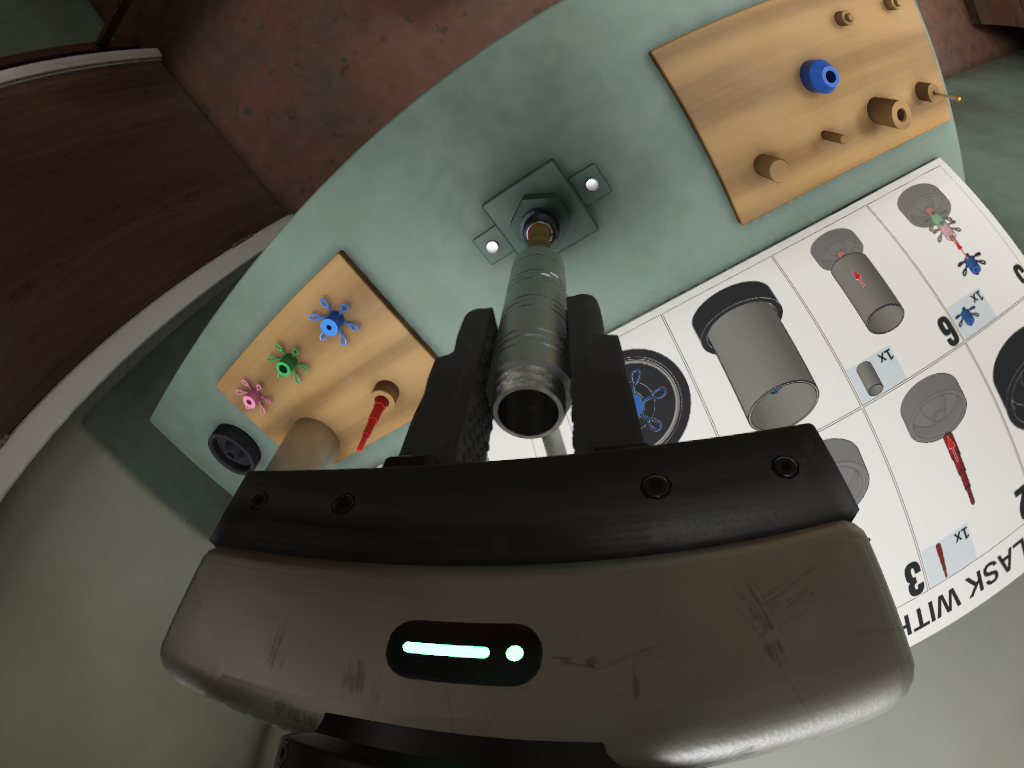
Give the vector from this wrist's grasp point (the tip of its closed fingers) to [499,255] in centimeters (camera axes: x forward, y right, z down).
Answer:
(15.2, -1.7, -7.3)

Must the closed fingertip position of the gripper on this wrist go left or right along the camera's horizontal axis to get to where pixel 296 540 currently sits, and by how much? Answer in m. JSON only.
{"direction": "left", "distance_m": 0.044}

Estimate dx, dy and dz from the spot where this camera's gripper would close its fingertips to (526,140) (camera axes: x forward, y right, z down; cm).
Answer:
(10.4, 0.2, -14.3)

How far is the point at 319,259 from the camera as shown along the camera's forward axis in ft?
1.036

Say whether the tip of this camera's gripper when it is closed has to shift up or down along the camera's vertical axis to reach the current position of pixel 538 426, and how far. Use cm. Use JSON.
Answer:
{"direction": "down", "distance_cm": 3.3}

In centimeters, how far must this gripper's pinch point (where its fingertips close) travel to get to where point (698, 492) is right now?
10.4

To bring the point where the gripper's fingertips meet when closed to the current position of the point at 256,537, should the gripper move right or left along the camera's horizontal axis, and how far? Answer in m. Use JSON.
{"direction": "left", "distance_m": 0.053}

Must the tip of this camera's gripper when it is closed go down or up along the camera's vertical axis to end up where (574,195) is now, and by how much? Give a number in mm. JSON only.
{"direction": "up", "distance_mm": 106}

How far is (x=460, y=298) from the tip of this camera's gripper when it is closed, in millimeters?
192

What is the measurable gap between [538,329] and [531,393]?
0.91 inches

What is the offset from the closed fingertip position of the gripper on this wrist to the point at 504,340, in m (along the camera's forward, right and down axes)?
(-0.024, -0.010, 0.008)

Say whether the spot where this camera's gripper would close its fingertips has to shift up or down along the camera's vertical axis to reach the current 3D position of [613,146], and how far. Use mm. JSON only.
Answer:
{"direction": "up", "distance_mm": 139}

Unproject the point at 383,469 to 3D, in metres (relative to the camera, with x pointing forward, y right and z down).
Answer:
(0.072, -0.023, 0.015)

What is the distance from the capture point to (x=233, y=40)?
768 mm

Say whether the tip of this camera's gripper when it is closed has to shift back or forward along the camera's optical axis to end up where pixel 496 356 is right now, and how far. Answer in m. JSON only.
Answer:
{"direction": "back", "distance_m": 0.028}

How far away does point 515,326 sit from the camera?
130 millimetres

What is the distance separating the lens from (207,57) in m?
0.787

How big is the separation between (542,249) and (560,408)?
99mm

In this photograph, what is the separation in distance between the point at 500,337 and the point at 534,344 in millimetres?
17

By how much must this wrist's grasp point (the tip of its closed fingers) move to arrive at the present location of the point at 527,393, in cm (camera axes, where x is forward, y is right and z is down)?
(-1.3, -0.3, 2.4)
